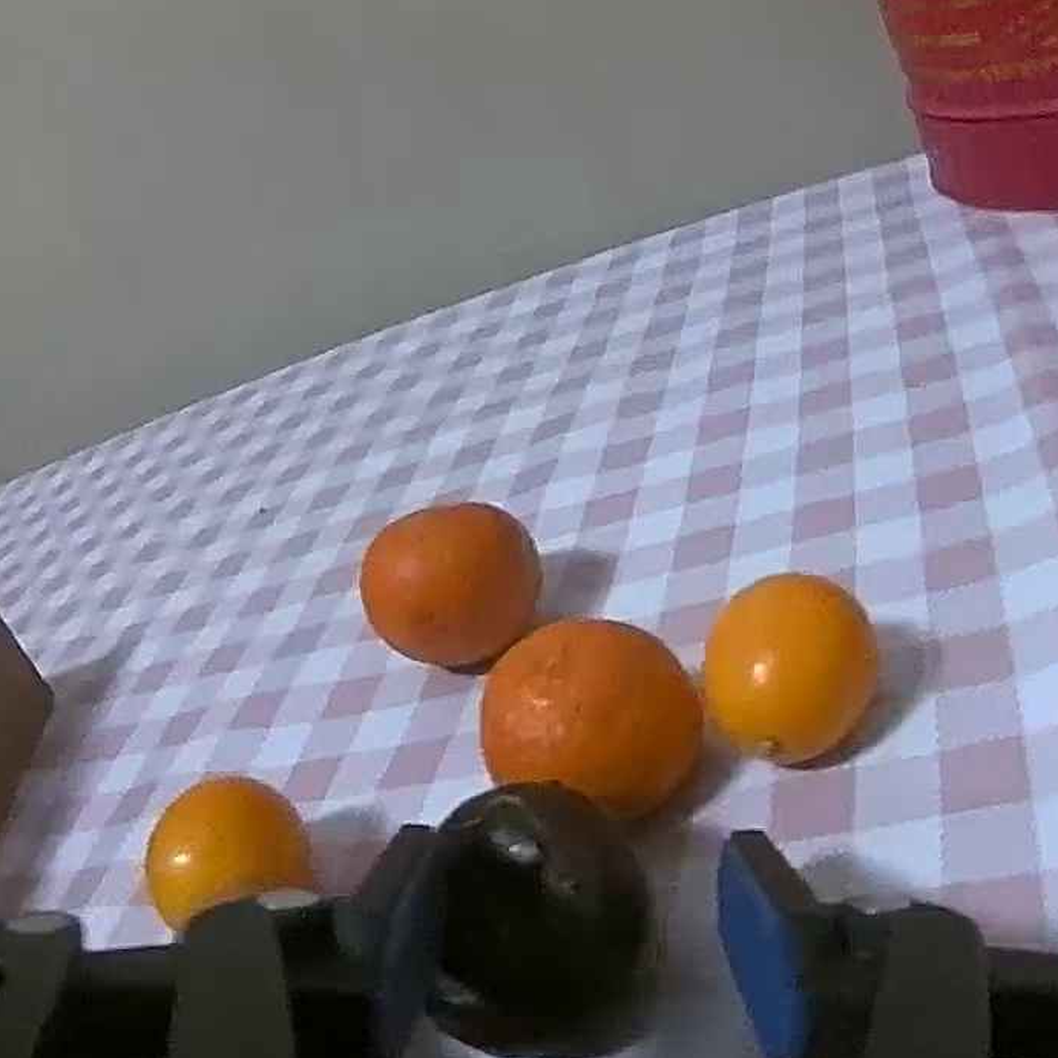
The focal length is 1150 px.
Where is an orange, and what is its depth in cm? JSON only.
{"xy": [594, 710], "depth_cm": 18.8}
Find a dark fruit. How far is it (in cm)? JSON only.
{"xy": [543, 960], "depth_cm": 13.0}
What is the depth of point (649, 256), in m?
0.469
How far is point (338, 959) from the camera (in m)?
0.100
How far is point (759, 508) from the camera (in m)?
0.271
